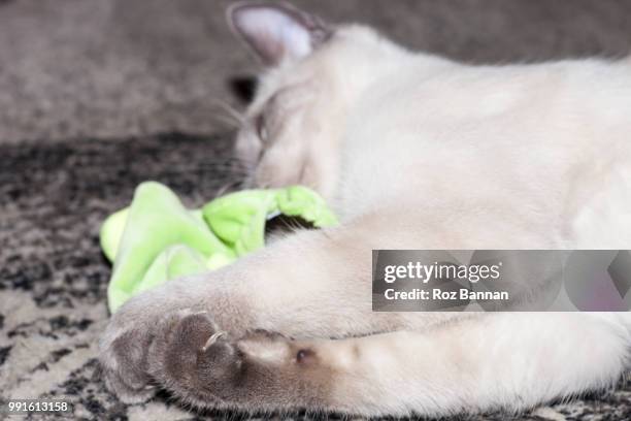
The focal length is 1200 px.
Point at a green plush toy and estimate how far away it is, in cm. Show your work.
Pixel: (193, 233)
Endpoints: (106, 256), (321, 198)
Apparent size = √((321 - 106)² + (256 - 198)²) = 223 px
Actual size ≈ 11.0 cm
Distance from the camera = focal length × actual size / apparent size = 1200 × 11.0 / 223 = 59.2 cm
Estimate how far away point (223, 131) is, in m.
0.884
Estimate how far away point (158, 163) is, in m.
0.790
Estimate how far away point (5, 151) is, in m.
0.800
